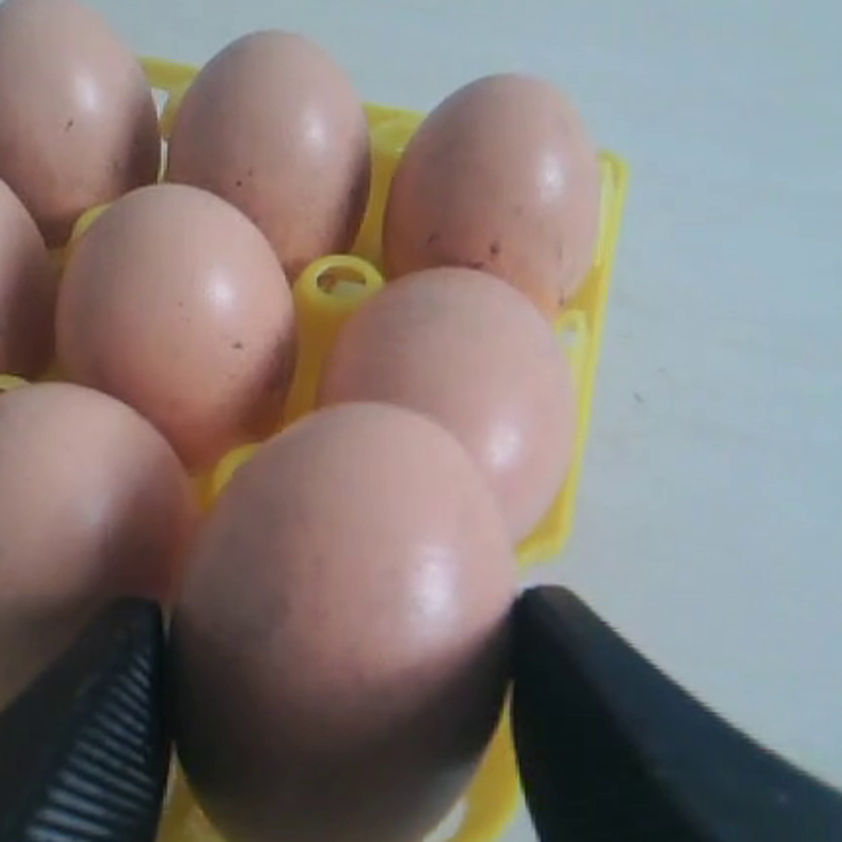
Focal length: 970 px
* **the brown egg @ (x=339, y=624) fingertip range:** 2.7 centimetres
